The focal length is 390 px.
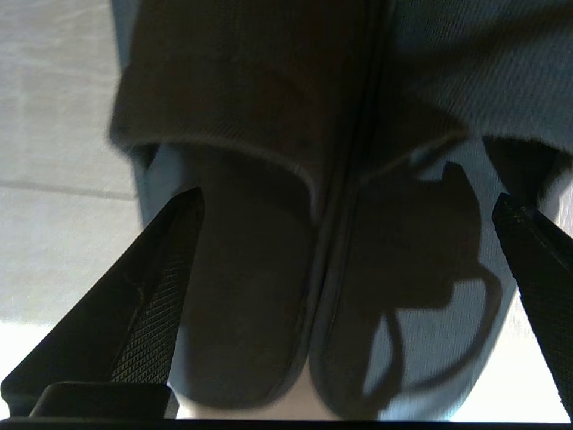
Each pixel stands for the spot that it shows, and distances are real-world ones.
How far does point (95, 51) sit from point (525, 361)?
0.231 m

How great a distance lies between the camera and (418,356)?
0.535 ft

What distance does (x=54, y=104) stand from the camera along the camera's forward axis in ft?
0.545

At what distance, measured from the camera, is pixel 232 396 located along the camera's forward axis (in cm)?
17.5

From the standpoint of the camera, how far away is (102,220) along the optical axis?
175 millimetres

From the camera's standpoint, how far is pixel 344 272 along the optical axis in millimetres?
160

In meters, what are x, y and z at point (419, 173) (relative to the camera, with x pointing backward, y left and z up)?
(-0.146, -0.052, 0.016)

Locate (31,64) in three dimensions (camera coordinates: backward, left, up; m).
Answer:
(-0.163, 0.102, 0.061)

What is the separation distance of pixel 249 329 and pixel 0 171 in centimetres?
12.6

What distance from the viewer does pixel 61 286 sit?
0.184 metres

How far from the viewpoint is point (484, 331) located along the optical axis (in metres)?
0.159

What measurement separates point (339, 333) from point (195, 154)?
0.096m

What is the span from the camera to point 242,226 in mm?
158

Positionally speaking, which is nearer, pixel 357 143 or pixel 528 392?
pixel 357 143

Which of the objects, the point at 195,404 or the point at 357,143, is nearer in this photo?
the point at 357,143

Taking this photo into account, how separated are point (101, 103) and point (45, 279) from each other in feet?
0.278

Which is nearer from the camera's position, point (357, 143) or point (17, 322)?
point (357, 143)

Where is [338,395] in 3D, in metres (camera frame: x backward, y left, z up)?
(-0.172, -0.024, -0.082)

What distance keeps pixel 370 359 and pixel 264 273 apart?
0.199ft

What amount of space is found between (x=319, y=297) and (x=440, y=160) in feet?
0.243

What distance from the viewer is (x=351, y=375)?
0.555ft
